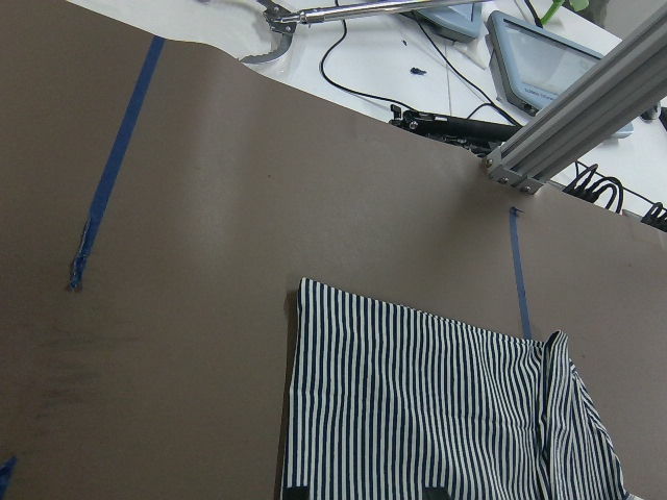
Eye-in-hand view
Q: Estimate how far from the lens the surface at 237,392 is. Round it.
A: Around 0.34 m.
Q: Which has the larger distance to the camera, the surface at 355,214 or the surface at 549,266?
A: The surface at 549,266.
Q: With the surface at 100,441 as zero, what's the depth of the surface at 97,211? Round it.
A: Around 0.06 m.
